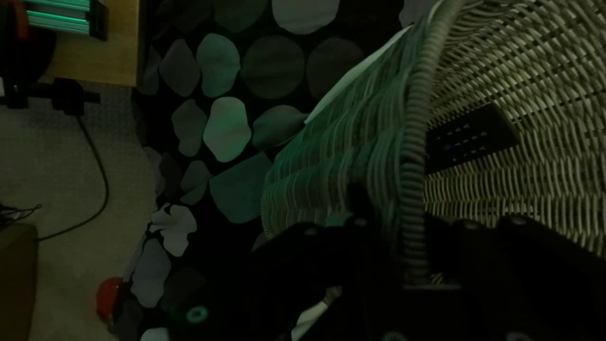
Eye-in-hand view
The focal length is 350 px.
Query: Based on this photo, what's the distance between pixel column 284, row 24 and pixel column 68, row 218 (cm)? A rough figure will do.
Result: 110 cm
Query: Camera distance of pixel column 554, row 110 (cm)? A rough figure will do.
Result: 24 cm
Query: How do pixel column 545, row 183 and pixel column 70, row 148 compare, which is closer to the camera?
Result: pixel column 545, row 183
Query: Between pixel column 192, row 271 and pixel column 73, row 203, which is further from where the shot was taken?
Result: pixel column 73, row 203
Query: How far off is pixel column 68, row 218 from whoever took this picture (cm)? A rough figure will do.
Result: 115 cm
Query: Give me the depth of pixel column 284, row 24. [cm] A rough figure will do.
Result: 42 cm
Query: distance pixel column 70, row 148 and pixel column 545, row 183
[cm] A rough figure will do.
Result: 126 cm
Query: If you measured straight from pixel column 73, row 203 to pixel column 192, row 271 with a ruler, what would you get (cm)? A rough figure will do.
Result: 87 cm
